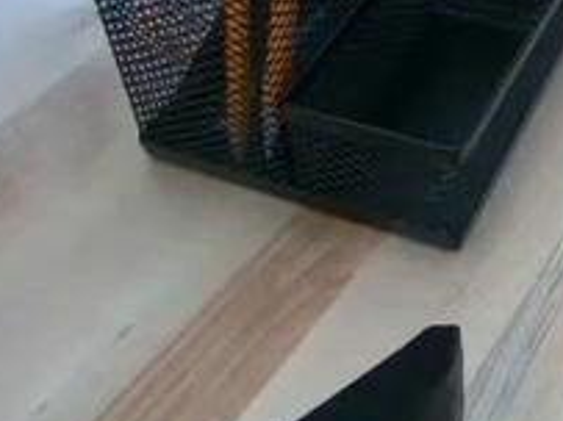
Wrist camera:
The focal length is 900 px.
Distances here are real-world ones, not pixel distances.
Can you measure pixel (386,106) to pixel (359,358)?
9.5 cm
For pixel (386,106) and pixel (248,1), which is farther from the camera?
pixel (386,106)
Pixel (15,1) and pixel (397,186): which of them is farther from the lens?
pixel (15,1)
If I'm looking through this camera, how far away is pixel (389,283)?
24.5 cm
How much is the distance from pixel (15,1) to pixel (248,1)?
15.8 cm
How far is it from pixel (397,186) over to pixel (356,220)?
2.4 cm
